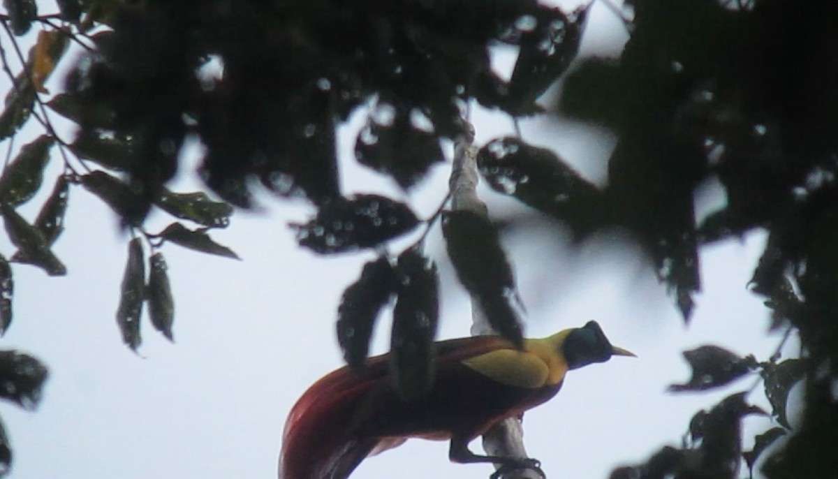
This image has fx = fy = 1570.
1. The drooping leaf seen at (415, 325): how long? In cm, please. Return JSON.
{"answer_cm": 10.5}
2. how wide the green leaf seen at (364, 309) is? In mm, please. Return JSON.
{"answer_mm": 28}
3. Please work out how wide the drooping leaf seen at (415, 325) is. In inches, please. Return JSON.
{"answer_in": 1.2}
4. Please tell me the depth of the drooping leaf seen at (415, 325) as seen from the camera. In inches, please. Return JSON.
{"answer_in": 43.3}
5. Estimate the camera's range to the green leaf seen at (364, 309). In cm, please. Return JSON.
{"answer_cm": 110.2}
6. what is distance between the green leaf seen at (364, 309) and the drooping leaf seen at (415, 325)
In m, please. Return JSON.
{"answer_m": 0.038}
